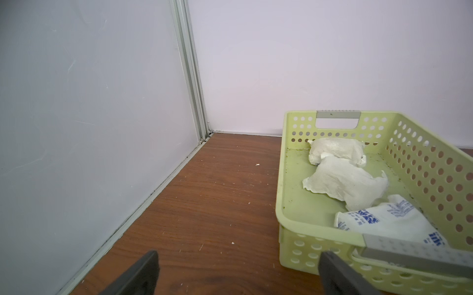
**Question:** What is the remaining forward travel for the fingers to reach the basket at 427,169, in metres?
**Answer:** 0.146 metres.

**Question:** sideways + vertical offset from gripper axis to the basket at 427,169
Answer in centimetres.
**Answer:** Right: 27.8 centimetres, then down: 3.3 centimetres.

